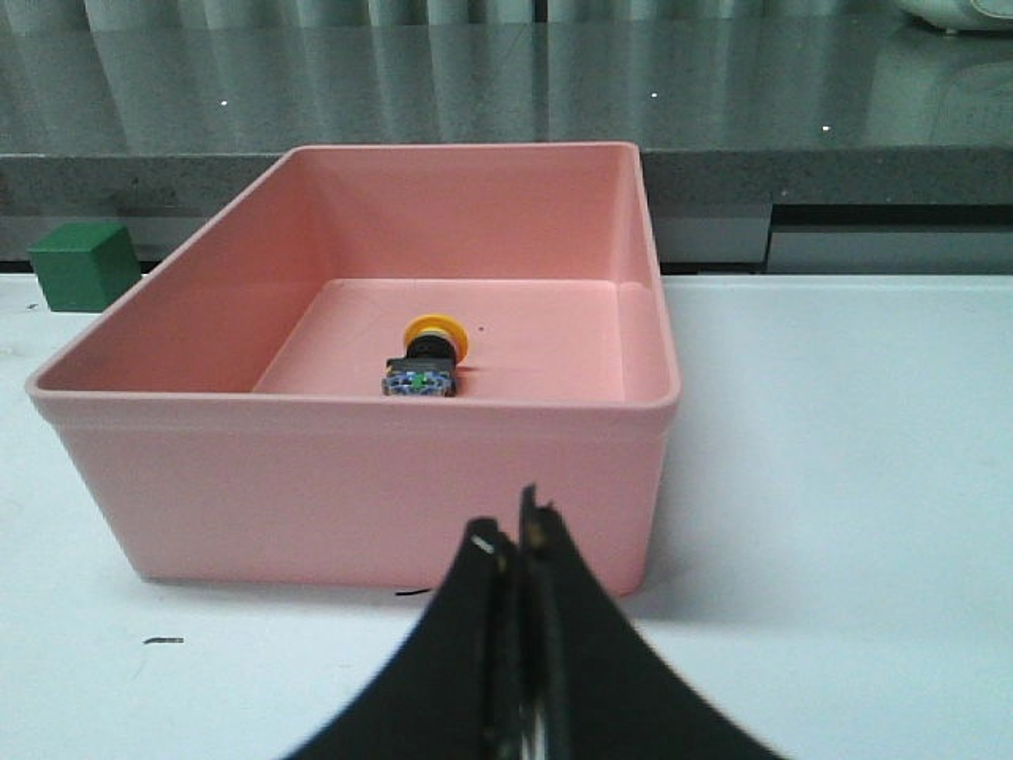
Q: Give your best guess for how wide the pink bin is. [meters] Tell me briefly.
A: About 0.243 metres across.
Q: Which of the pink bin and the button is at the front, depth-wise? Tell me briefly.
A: The pink bin is nearer.
